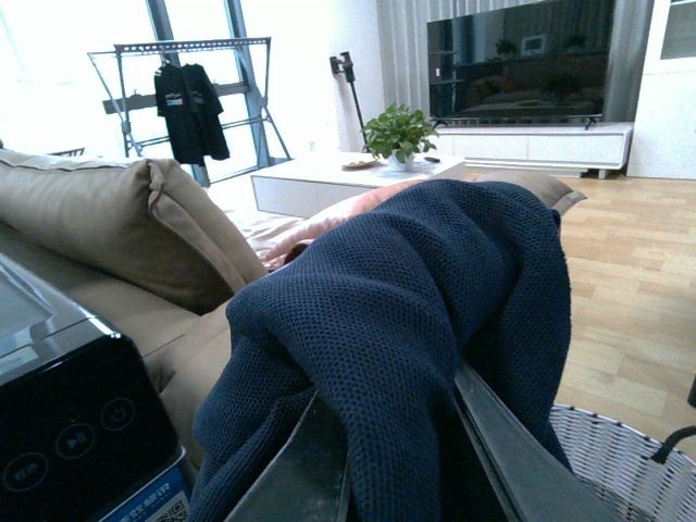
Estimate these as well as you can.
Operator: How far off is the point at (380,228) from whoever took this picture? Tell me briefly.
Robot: 8.8 centimeters, roughly.
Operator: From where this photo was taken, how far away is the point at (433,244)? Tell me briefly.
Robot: Around 8.6 centimeters.
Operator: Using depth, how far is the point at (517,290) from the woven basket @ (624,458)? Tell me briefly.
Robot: Somewhere around 74.1 centimeters.
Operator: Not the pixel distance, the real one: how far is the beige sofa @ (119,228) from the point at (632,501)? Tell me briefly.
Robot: Roughly 86.9 centimeters.
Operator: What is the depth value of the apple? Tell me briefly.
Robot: I can't find the apple in this picture.
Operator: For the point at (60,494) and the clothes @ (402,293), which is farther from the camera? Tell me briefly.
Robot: It would be the point at (60,494).
